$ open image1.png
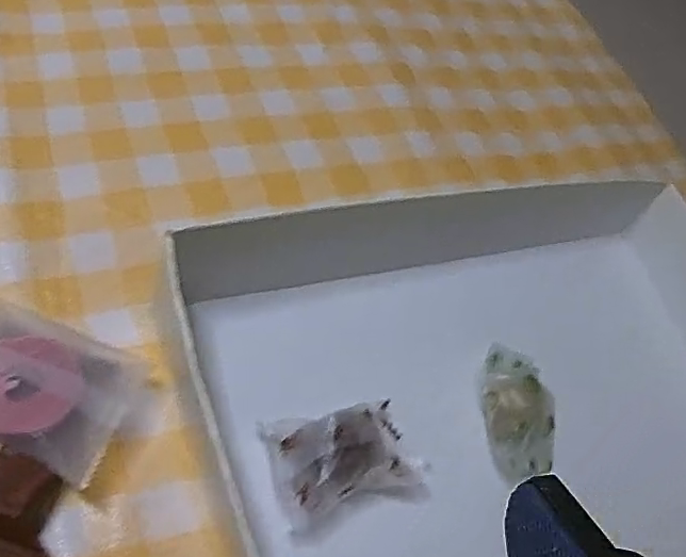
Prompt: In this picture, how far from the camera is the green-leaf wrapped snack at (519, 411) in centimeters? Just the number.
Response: 26.8

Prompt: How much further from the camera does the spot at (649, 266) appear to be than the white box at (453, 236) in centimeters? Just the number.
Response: 6.6

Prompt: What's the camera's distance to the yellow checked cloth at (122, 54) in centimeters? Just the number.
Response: 31.2

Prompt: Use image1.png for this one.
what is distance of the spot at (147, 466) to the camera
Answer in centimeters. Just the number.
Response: 21.6

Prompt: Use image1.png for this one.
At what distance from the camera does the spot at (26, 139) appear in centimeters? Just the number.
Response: 26.6

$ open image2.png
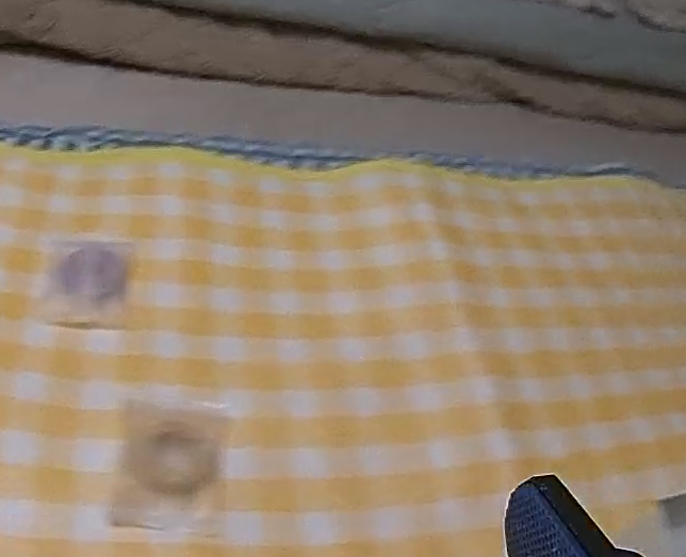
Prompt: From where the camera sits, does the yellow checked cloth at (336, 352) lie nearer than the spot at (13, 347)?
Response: no

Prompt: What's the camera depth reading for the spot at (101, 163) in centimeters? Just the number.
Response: 46.3

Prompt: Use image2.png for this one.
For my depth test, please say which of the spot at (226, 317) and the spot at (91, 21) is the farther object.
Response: spot at (91, 21)

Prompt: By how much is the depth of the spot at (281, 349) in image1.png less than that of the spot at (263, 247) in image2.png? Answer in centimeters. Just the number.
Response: 18.1

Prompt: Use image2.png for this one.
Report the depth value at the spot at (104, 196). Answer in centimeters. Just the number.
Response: 43.8

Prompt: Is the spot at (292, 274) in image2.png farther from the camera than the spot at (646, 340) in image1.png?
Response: yes

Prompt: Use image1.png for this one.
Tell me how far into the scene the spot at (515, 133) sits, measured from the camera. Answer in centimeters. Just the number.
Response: 39.3

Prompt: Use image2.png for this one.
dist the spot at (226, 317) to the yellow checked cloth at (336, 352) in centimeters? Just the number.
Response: 6.8

